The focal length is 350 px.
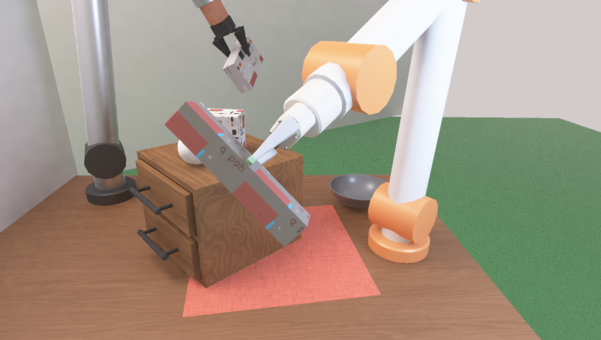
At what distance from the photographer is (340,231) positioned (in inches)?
33.69

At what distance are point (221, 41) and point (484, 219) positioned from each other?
2.298 metres

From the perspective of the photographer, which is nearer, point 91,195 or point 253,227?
point 253,227

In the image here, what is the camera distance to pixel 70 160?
109.5cm

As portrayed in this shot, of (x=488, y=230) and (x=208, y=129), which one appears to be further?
(x=488, y=230)

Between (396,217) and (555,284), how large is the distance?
1.746 meters

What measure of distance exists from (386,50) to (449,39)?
0.588ft

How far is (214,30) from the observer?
38.17 inches

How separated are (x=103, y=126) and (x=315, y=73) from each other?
25.88 inches

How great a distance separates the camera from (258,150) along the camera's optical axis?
0.401 metres

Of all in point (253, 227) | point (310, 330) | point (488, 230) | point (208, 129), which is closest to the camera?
point (208, 129)

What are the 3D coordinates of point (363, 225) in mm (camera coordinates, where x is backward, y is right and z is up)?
(-883, 160, -141)

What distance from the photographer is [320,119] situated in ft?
1.542

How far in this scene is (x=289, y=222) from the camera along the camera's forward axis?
407mm

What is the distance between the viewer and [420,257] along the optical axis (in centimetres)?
74.7

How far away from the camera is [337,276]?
0.701 meters

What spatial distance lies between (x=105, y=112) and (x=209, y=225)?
49.0 centimetres

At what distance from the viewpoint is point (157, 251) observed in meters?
0.669

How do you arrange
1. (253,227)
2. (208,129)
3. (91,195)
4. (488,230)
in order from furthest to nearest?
1. (488,230)
2. (91,195)
3. (253,227)
4. (208,129)

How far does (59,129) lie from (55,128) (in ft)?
0.055

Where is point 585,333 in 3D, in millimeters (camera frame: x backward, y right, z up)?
(-1597, 1303, -745)

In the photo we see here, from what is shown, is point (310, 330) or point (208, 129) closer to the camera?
point (208, 129)

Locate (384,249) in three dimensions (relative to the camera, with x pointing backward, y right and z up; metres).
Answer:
(-0.747, 0.180, -0.170)
